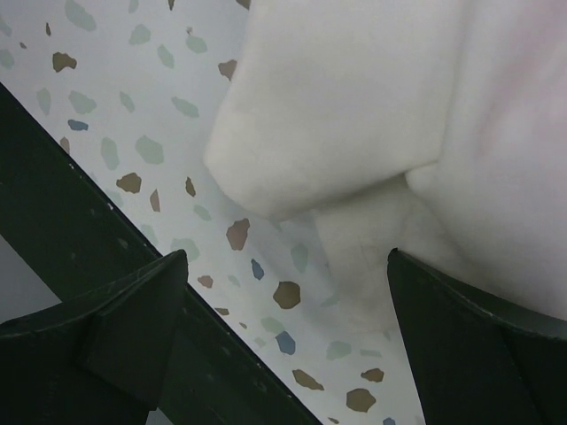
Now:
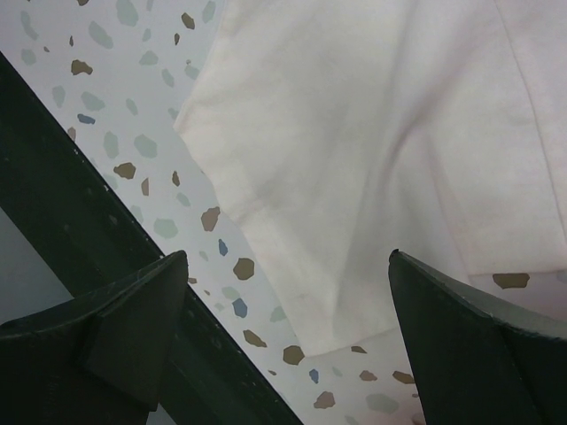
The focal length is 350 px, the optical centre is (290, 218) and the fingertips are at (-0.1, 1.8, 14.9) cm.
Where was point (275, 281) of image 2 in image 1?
[329, 309]
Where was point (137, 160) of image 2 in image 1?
[142, 169]
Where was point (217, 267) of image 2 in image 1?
[252, 294]
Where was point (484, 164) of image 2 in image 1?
out of view
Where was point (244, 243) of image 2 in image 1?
[284, 262]
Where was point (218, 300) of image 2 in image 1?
[257, 334]
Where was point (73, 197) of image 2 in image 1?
[76, 220]
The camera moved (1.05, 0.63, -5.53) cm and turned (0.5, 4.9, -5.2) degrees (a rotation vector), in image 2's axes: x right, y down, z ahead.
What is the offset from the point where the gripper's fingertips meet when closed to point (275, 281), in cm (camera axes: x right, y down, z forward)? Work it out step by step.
Match in image 1: (329, 309)
Lens distortion: small
With the camera's turn undone = (329, 309) rotated by (-0.5, -4.9, 5.2) degrees = (290, 314)
Shift in y = 314 - 281 = 33 px
Pixels from centre = 314 - 218 = 96 px
Depth = (focal length * move down - pixels from centre * move ahead) / shift = (350 * 0.63 - 96 * (-5.53)) / 33 = (220.5 - (-530.88)) / 33 = 751.38 / 33 = 22.8 cm
Right of the camera = (x - centre x) * depth / focal length = (275 - 290) * 22.8 / 350 = -1.0 cm
Down from the camera = (y - centre y) * depth / focal length = (281 - 218) * 22.8 / 350 = 4.1 cm
From the fingertips = (right, down, depth) - fingertips = (-1.0, 4.1, 22.8) - (-0.1, 1.8, 14.9) = (-0.9, 2.3, 7.9) cm
Between the fingers? no
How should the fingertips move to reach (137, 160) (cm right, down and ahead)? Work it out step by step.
Match in image 1: (142, 169)
Lens distortion: small
With the camera's turn undone = (142, 169) rotated by (-0.5, -4.9, 5.2) degrees = (111, 155)
Shift in x = 111 - 137 = -26 px
Pixels from centre = 111 - 290 = -179 px
Depth = (focal length * move right - pixels from centre * move ahead) / shift = (350 * 1.05 - (-179) * (-5.53)) / (-26) = (367.5 - 989.87) / (-26) = -622.37 / (-26) = 23.9 cm
Right of the camera = (x - centre x) * depth / focal length = (137 - 290) * 23.9 / 350 = -10.4 cm
Down from the camera = (y - centre y) * depth / focal length = (160 - 218) * 23.9 / 350 = -4.0 cm
From the fingertips = (right, down, depth) - fingertips = (-10.4, -4.0, 23.9) - (-0.1, 1.8, 14.9) = (-10.3, -5.8, 9.0) cm
Between the fingers? no
